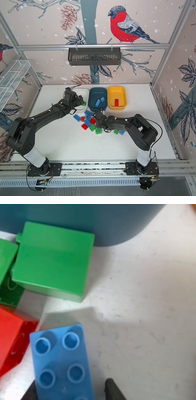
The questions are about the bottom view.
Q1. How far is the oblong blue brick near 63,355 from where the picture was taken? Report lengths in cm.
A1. Around 7.5 centimetres.

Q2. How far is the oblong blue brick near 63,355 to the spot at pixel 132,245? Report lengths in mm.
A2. Around 88 millimetres.

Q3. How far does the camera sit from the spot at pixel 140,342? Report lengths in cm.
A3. Around 10.6 centimetres.

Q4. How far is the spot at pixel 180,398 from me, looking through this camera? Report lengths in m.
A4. Around 0.105 metres.

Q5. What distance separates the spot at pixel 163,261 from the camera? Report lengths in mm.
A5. Around 115 millimetres.

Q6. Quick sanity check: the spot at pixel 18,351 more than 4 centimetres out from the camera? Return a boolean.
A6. True

